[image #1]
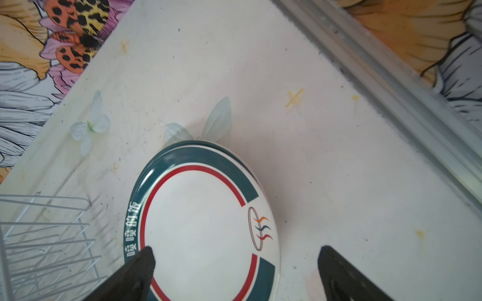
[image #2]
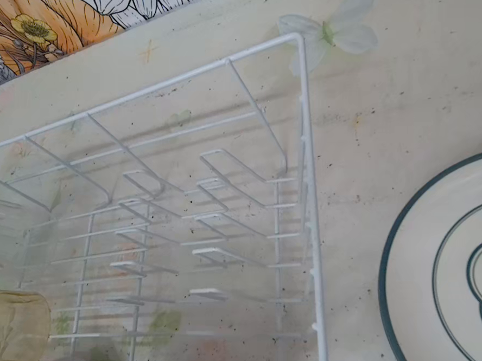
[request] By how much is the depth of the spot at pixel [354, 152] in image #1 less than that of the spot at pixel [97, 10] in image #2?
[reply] 41.4 cm
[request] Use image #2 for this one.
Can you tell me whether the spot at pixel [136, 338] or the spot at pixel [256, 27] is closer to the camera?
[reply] the spot at pixel [136, 338]
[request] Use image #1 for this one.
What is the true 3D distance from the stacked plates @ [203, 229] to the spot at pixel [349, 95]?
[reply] 18.8 cm
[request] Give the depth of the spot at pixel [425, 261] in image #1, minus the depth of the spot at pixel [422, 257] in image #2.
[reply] -12.1 cm
